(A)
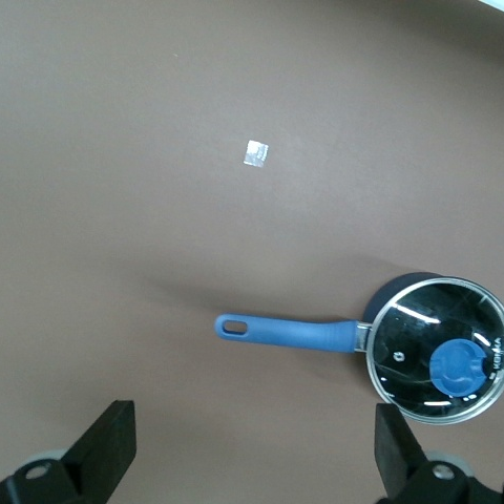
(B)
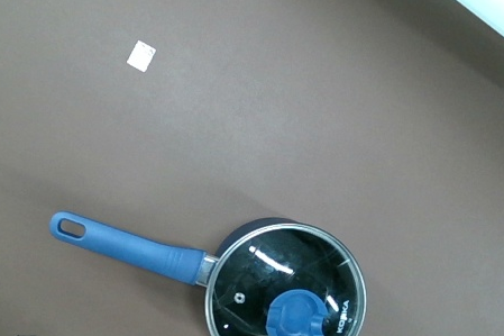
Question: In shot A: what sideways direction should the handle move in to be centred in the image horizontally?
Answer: Left.

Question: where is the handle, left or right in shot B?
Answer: Left.

